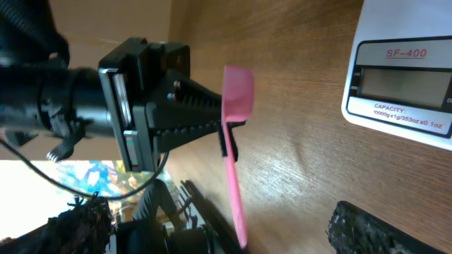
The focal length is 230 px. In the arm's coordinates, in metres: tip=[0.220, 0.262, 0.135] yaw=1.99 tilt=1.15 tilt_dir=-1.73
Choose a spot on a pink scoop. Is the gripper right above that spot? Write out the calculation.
Pink scoop: pixel (237, 95)
Going straight down, the gripper lands at: (405, 185)
Offset right in the picture ≈ -0.056 m
Offset up in the picture ≈ 0.064 m
Picture right, in the arm's axes = (cos(yaw), sin(yaw)) = (cos(1.99), sin(1.99)) = (-0.407, 0.913)
Picture up, in the arm's axes = (-sin(yaw), cos(yaw)) = (-0.913, -0.407)
Move = offset right * picture right + offset up * picture up = -0.056 * (-0.407, 0.913) + 0.064 * (-0.913, -0.407) = (-0.036, -0.077) m
New position = tip + move = (0.220, 0.262) + (-0.036, -0.077) = (0.184, 0.185) m
Distance to move = sqrt((-0.036)^2 + (-0.077)^2) = 0.085 m
Lined up (within 0.02 m)? 0.085 >= 0.02, so no
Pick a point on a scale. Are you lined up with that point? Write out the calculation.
Scale: pixel (397, 99)
Going straight down, the gripper lands at: (405, 185)
Offset right in the picture ≈ 0.008 m, after correcting for the viewing angle (in raw pixels, the point is left of the landing spot)
Offset up in the picture ≈ 0.059 m
Picture right, in the arm's axes = (cos(yaw), sin(yaw)) = (cos(1.99), sin(1.99)) = (-0.407, 0.913)
Picture up, in the arm's axes = (-sin(yaw), cos(yaw)) = (-0.913, -0.407)
Move = offset right * picture right + offset up * picture up = 0.008 * (-0.407, 0.913) + 0.059 * (-0.913, -0.407) = (-0.057, -0.017) m
New position = tip + move = (0.220, 0.262) + (-0.057, -0.017) = (0.163, 0.245) m
Distance to move = sqrt((-0.057)^2 + (-0.017)^2) = 0.059 m
Lined up (within 0.02 m)? 0.059 >= 0.02, so no
